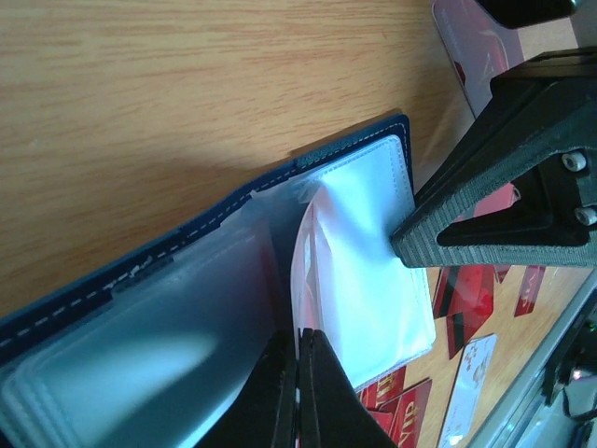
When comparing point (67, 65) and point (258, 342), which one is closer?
point (67, 65)

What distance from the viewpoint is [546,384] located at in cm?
42.4

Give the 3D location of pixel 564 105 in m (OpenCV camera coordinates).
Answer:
(0.082, -0.035, 0.110)

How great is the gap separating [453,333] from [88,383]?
8.07 inches

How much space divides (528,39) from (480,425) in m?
0.299

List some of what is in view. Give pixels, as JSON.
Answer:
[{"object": "clear sleeve", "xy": [365, 252]}]

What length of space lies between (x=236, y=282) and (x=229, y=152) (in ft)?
0.119

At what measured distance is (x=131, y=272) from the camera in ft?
0.284

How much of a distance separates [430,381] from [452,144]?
0.141 metres

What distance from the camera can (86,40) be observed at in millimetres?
72

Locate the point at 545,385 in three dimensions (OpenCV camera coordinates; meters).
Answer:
(0.293, 0.192, 0.425)

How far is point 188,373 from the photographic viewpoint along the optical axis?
0.322 feet

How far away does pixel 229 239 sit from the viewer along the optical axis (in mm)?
101

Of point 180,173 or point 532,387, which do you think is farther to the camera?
point 532,387

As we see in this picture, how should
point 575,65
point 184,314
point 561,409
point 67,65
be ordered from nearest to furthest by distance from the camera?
point 67,65
point 184,314
point 575,65
point 561,409

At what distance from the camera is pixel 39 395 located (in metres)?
0.078

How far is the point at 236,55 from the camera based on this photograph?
0.093 metres

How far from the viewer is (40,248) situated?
0.075 meters
